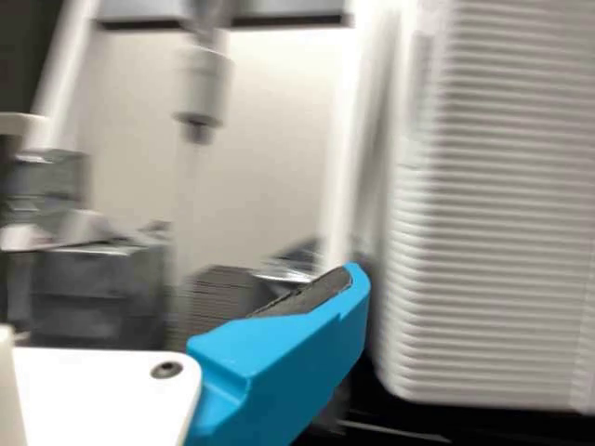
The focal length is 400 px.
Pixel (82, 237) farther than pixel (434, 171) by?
136 mm
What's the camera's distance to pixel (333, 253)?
295 mm
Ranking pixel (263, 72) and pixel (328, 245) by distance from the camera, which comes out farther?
pixel (263, 72)
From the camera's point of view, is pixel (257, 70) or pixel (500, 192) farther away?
pixel (257, 70)
